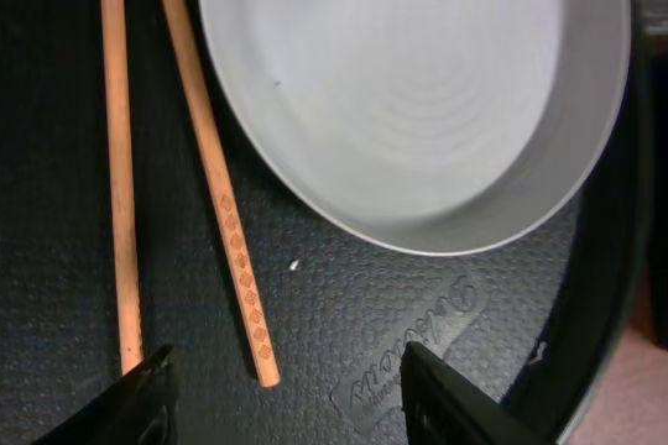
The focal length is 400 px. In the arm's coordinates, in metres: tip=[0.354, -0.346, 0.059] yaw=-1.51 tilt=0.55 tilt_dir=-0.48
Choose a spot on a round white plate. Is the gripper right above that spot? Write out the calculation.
Round white plate: at (426, 106)
Spot straight below the gripper: (246, 316)
Gap right in the picture ≈ 0.077 m
Gap up in the picture ≈ 0.085 m
Picture right, in the arm's axes = (cos(yaw), sin(yaw)) = (cos(-1.51), sin(-1.51)) = (0.061, -0.998)
Picture up, in the arm's axes = (-sin(yaw), cos(yaw)) = (0.998, 0.061)
Move = gap right × picture right + gap up × picture up = 0.077 × (0.061, -0.998) + 0.085 × (0.998, 0.061) = (0.090, -0.072) m
New position = tip + move = (0.354, -0.346) + (0.090, -0.072) = (0.444, -0.418) m
Length of the move = √(0.090² + (-0.072)²) = 0.115 m
Lined up (within 0.02 m)? 0.115 ≥ 0.02, so no
